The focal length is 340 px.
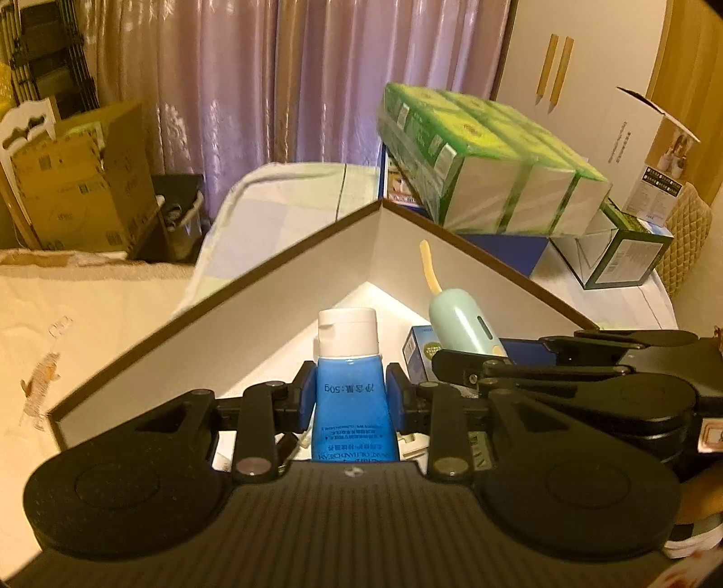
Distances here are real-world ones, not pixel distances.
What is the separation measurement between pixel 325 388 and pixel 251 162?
1.503m

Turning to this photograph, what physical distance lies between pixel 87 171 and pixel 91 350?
1.627 ft

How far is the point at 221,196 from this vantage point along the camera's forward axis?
1536 mm

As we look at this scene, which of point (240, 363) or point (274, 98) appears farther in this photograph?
point (274, 98)

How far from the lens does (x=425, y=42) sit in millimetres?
1025

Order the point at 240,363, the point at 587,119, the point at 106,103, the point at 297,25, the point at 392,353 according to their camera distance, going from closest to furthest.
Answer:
the point at 240,363 < the point at 392,353 < the point at 587,119 < the point at 297,25 < the point at 106,103

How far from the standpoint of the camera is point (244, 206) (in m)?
0.493

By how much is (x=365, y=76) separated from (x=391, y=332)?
3.908ft

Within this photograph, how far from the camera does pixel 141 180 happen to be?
0.847 meters

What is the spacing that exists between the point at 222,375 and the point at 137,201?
85.3cm

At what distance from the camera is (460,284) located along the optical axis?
339 millimetres

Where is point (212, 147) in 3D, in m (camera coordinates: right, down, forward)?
(-0.653, -0.646, 1.366)

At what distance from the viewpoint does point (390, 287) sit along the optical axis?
0.398 m

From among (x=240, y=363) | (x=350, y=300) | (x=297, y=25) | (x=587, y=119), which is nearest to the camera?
(x=240, y=363)

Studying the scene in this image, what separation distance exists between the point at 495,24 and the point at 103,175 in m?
1.454

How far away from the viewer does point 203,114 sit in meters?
1.249

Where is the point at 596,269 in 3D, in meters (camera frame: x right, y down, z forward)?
(0.386, -0.029, 0.436)

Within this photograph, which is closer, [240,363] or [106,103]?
[240,363]

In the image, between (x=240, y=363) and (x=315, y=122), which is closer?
(x=240, y=363)

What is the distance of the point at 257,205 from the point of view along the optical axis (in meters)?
0.495

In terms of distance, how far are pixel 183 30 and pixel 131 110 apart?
2.100ft

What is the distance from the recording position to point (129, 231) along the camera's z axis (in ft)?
2.743

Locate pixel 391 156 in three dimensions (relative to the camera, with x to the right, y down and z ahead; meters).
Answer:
(0.057, -0.202, 0.489)
